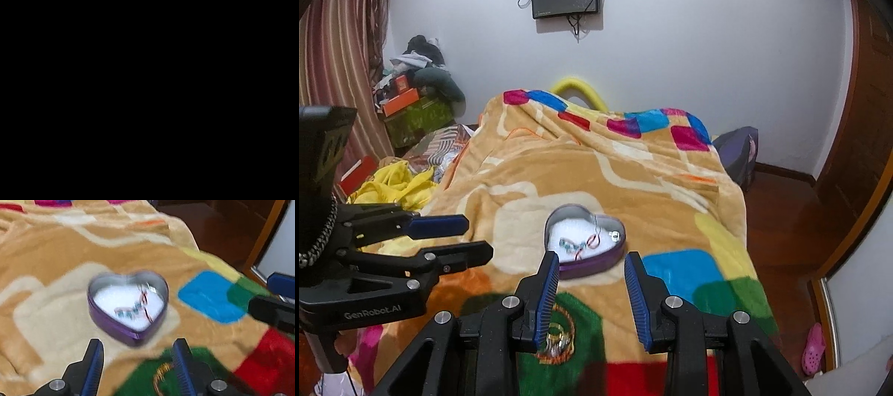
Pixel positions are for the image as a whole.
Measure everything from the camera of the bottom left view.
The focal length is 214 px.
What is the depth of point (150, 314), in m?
0.24
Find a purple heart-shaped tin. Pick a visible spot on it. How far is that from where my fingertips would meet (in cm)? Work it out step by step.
Where the fingertips would meet: at (138, 347), depth ≈ 13.1 cm
Purple heart-shaped tin: at (124, 335), depth ≈ 22.7 cm
Forward = object depth − fingertip depth = 22.7 − 13.1 = 9.6 cm
Right of the fingertips ≈ -1.5 cm
Down from the fingertips ≈ 1.3 cm
Total distance = √(forward² + right² + down²) = √(9.6² + (-1.5)² + 1.3²) = 9.8 cm
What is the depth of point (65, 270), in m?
0.29
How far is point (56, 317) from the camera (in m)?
0.25
